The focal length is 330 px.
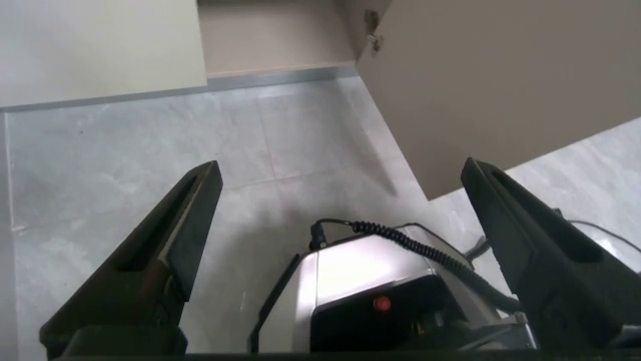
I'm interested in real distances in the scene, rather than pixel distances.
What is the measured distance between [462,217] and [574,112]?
1.717 ft

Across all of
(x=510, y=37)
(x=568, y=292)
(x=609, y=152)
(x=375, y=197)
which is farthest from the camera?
(x=609, y=152)

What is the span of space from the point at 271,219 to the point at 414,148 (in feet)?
1.268

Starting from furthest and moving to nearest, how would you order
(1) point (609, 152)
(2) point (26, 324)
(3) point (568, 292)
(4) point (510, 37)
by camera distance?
(1) point (609, 152) > (2) point (26, 324) > (4) point (510, 37) > (3) point (568, 292)

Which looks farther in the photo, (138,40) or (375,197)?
(375,197)

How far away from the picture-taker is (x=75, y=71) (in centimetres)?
54.2

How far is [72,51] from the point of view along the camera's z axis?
50.1 centimetres

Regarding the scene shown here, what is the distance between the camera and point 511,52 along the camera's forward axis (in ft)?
1.636

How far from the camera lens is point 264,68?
0.784 m

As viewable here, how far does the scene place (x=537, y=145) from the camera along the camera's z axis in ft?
1.665

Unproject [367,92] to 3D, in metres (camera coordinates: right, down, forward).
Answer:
(0.146, -0.277, 0.967)

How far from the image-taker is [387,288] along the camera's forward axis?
0.571m

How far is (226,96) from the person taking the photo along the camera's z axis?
2.752 ft

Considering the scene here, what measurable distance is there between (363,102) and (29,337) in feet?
3.069

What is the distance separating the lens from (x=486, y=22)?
1.698 feet

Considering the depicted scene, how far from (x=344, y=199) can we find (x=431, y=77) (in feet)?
1.186

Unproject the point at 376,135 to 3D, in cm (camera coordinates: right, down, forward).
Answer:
(16.7, -14.4, 93.6)

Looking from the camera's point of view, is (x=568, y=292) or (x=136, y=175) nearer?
(x=568, y=292)

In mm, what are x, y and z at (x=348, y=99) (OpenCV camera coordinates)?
(87, -248, 938)

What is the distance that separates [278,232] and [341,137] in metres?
0.315

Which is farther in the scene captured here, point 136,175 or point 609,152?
point 609,152

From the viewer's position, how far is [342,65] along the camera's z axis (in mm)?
844

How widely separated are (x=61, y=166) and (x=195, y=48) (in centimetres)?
42.8
